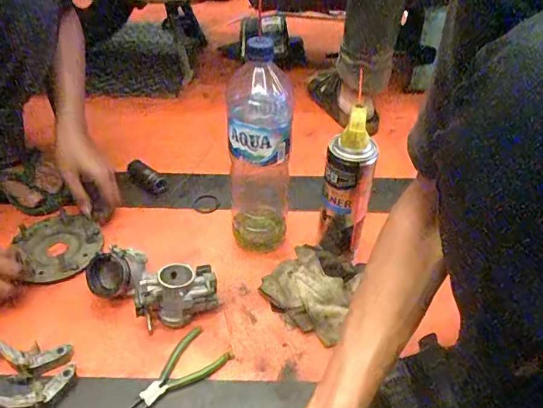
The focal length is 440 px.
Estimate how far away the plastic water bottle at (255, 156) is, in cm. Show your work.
Opposite edges: (259, 35), (259, 252)
True span ≈ 29.7 cm
Apparent span = 252 − 35 = 217 px
Depth = focal length × true span / apparent span = 440 × 29.7 / 217 = 60.2 cm
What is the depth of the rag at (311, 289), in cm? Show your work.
Opposite edges: (262, 277), (348, 311)
True span ≈ 12.5 cm
Apparent span = √((348 − 262)² + (311 − 277)²) = 92 px
Depth = focal length × true span / apparent span = 440 × 12.5 / 92 = 59.8 cm
